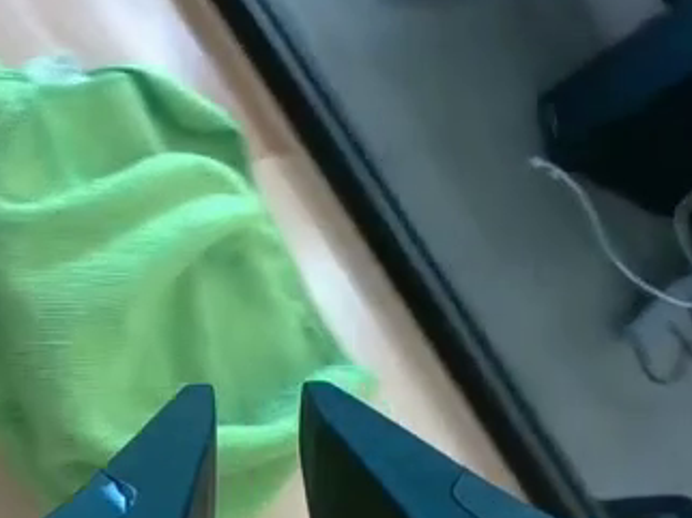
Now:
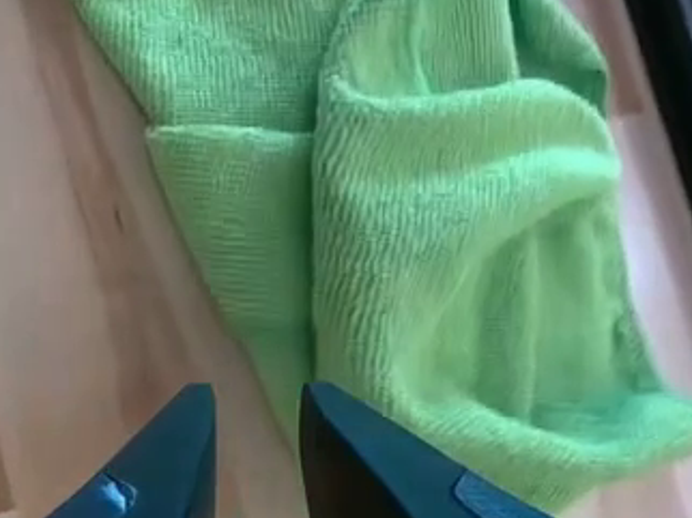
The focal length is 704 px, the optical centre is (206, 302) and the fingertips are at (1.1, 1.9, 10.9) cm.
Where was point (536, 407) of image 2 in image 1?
[239, 407]
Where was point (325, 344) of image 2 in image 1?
[30, 411]
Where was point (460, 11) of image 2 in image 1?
[96, 114]
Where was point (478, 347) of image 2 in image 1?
[174, 374]
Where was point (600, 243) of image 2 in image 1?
[272, 261]
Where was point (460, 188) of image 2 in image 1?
[114, 256]
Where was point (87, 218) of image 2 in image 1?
out of view
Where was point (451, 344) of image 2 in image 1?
[148, 378]
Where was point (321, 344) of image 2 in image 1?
[27, 412]
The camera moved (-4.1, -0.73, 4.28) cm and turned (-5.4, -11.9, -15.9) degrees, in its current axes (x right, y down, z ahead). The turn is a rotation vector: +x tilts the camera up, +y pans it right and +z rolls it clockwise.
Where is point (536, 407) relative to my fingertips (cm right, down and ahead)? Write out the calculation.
In image 1: (239, 407)
Lens distortion: small
With the camera's turn undone = (239, 407) rotated by (5.4, 11.9, 15.9) degrees = (364, 368)
Parallax in x = 364 − 536 = -172 px
Pixels from centre = 364 − 206 = 158 px
Depth = (focal length × move right − pixels from centre × move ahead) / parallax = (704 × (-4.1) − 158 × 4.28) / (-172) = (-2886.4 − 676.24) / (-172) = -3562.64 / (-172) = 20.7 cm
Right of the camera = (x − centre x) × depth / focal length = (536 − 206) × 20.7 / 704 = 9.7 cm
Down from the camera = (y − centre y) × depth / focal length = (407 − 302) × 20.7 / 704 = 3.1 cm
Offset = (right, down, depth) − fingertips = (9.7, 3.1, 20.7) − (1.1, 1.9, 10.9) = (8.6, 1.2, 9.8) cm
Between the fingers? no
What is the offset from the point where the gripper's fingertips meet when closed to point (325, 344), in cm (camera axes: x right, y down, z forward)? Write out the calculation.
In image 1: (30, 411)
Lens distortion: small
With the camera's turn undone = (30, 411) rotated by (5.4, 11.9, 15.9) degrees = (166, 312)
Parallax in x = 166 − 325 = -159 px
Pixels from centre = 166 − 206 = -40 px
Depth = (focal length × move right − pixels from centre × move ahead) / parallax = (704 × (-4.1) − (-40) × 4.28) / (-159) = (-2886.4 − (-171.2)) / (-159) = -2715.2 / (-159) = 17.1 cm
Right of the camera = (x − centre x) × depth / focal length = (325 − 206) × 17.1 / 704 = 2.9 cm
Down from the camera = (y − centre y) × depth / focal length = (344 − 302) × 17.1 / 704 = 1.0 cm
Offset = (right, down, depth) − fingertips = (2.9, 1.0, 17.1) − (1.1, 1.9, 10.9) = (1.8, -0.9, 6.2) cm
Between the fingers? no
